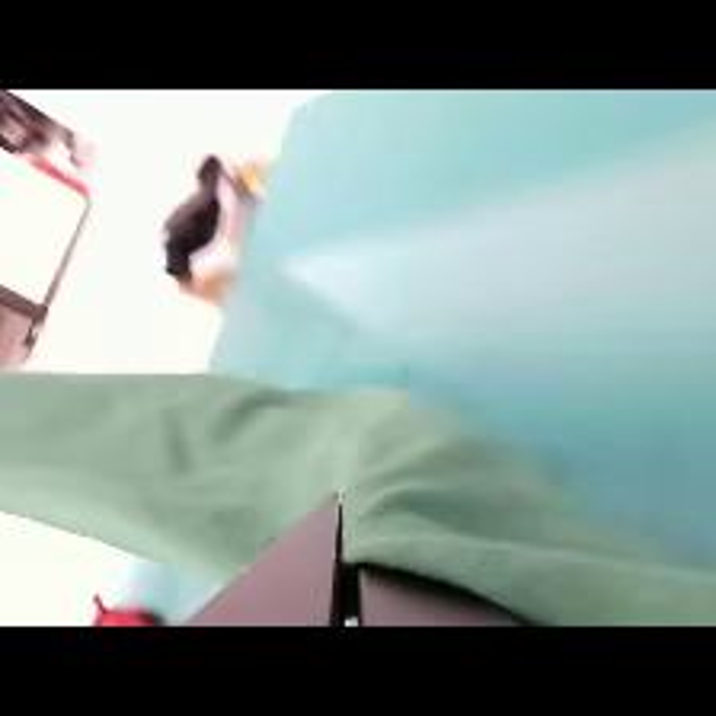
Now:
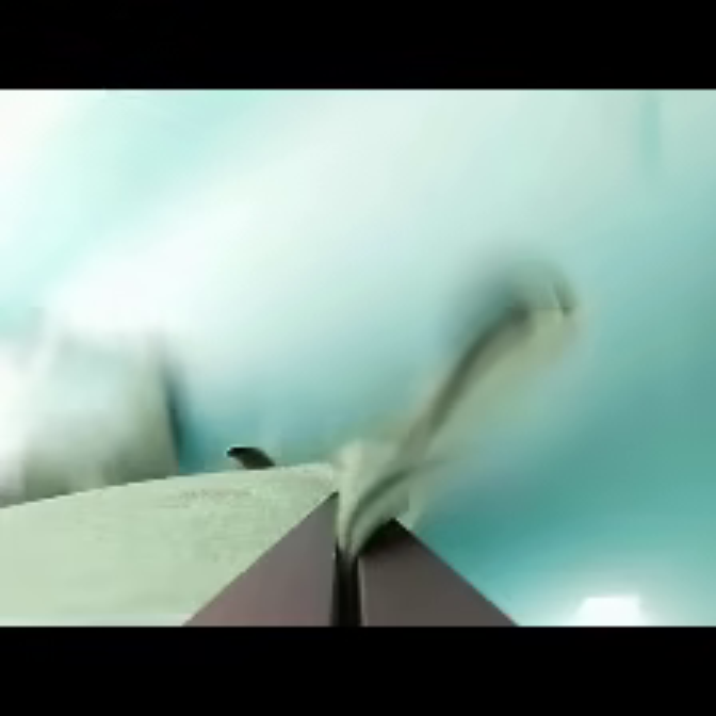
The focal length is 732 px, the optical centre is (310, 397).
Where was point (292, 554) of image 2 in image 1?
on the gripper
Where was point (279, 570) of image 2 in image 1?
on the gripper
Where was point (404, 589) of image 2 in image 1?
on the gripper
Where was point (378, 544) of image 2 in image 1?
on the gripper
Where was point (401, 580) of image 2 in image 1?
on the gripper
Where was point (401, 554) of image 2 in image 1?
on the gripper
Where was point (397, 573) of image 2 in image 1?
on the gripper
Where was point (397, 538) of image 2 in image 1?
on the gripper
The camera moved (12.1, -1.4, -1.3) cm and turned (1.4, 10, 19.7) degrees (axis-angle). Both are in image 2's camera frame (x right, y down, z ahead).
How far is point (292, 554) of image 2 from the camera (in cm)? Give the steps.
Same point in image 1: it moves with the camera, so can't triangulate
Estimated depth ≈ 15.5 cm
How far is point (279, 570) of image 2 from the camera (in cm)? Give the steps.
Same point in image 1: it moves with the camera, so can't triangulate
Estimated depth ≈ 14.7 cm
